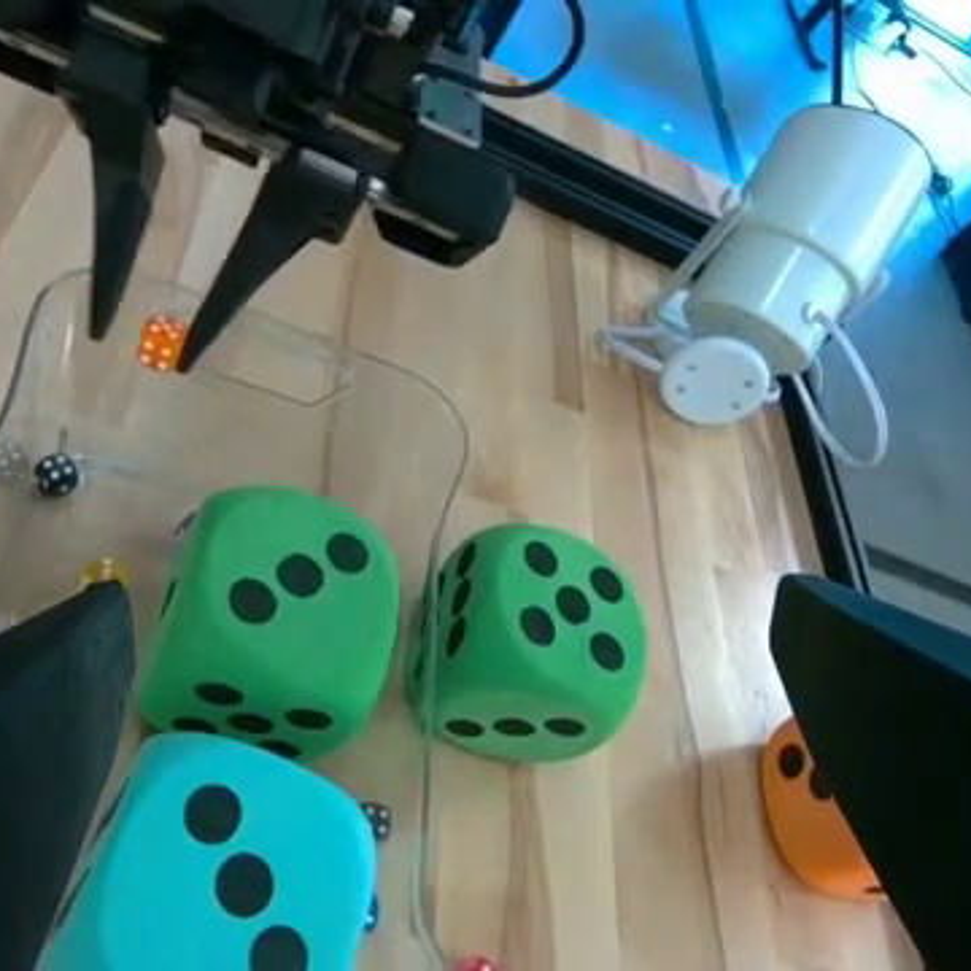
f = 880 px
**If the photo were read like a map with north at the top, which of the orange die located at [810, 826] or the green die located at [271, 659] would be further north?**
the green die

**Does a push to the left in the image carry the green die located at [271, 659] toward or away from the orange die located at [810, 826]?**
away from

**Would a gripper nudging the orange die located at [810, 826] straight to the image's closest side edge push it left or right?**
right

